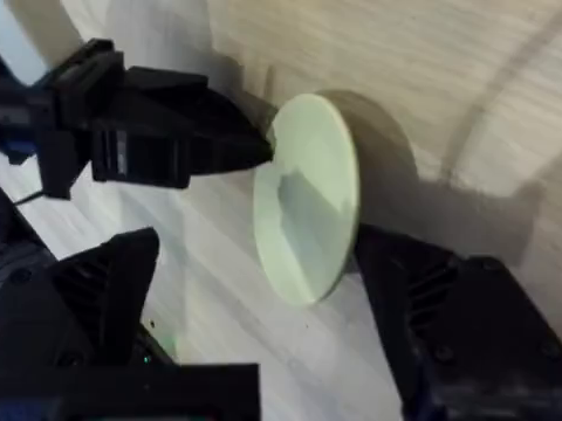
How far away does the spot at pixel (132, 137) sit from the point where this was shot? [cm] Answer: From the lens, the spot at pixel (132, 137) is about 22.2 centimetres away.
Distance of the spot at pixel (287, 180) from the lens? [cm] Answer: In camera coordinates, the spot at pixel (287, 180) has a depth of 25.6 centimetres.
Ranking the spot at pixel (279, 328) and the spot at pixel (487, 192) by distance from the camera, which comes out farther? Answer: Comparing the spot at pixel (279, 328) with the spot at pixel (487, 192), the object at greater depth is the spot at pixel (279, 328).
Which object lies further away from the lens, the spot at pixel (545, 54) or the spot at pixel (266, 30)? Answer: From the camera's viewpoint, the farther of the spot at pixel (545, 54) and the spot at pixel (266, 30) is the spot at pixel (266, 30).
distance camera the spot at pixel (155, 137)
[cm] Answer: The estimated depth of the spot at pixel (155, 137) from the camera is 22.2 centimetres.
